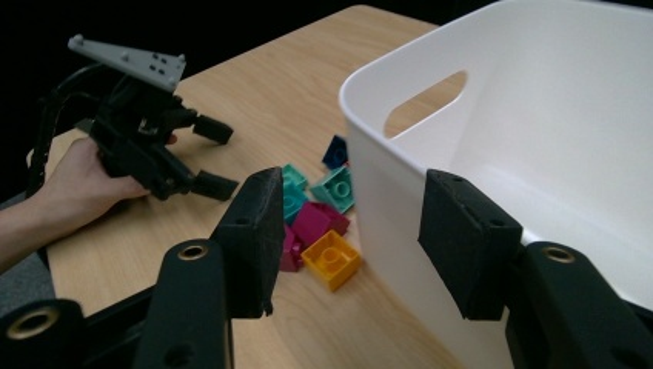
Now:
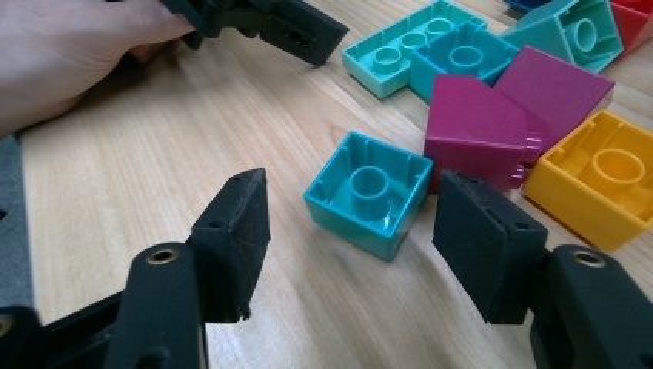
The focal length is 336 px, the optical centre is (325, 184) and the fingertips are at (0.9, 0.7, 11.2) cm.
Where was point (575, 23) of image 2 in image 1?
[337, 184]
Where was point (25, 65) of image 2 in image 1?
[64, 214]
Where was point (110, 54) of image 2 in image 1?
[109, 204]
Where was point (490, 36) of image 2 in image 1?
[298, 191]
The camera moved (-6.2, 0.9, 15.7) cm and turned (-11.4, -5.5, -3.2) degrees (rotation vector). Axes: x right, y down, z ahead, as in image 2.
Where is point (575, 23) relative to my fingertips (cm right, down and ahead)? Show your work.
Same point in image 1: (337, 184)
Lens distortion: small
Without the rotation = (337, 184) rotated by (11.4, 5.5, 3.2) degrees = (372, 118)
Shift in x = 372 - 575 = -203 px
Pixels from centre = 372 - 325 = 47 px
Depth = (focal length * move right - pixels from centre * move ahead) / shift = (336 * (-6.2) - 47 * 15.7) / (-203) = (-2083.2 - 737.9) / (-203) = -2821.1 / (-203) = 13.9 cm
Right of the camera = (x - centre x) * depth / focal length = (575 - 325) * 13.9 / 336 = 10.3 cm
Down from the camera = (y - centre y) * depth / focal length = (23 - 184) * 13.9 / 336 = -6.7 cm
From the fingertips = (right, down, depth) - fingertips = (10.3, -6.7, 13.9) - (0.9, 0.7, 11.2) = (9.4, -7.4, 2.7) cm
Would closing now pinch that exact spot? no
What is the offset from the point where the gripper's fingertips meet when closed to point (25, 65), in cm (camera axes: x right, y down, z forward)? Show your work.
Same point in image 1: (64, 214)
Lens distortion: small
Without the rotation = (64, 214) rotated by (11.4, 5.5, 3.2) degrees = (112, 134)
Shift in x = 112 - 25 = 87 px
Pixels from centre = 112 - 325 = -213 px
Depth = (focal length * move right - pixels from centre * move ahead) / shift = (336 * (-6.2) - (-213) * 15.7) / 87 = (-2083.2 - (-3344.1)) / 87 = 1260.9 / 87 = 14.5 cm
Right of the camera: about -13.1 cm
Down from the camera: about -5.2 cm
From the fingertips = (right, down, depth) - fingertips = (-13.1, -5.2, 14.5) - (0.9, 0.7, 11.2) = (-14.0, -5.9, 3.3) cm
Would closing now pinch that exact spot? no
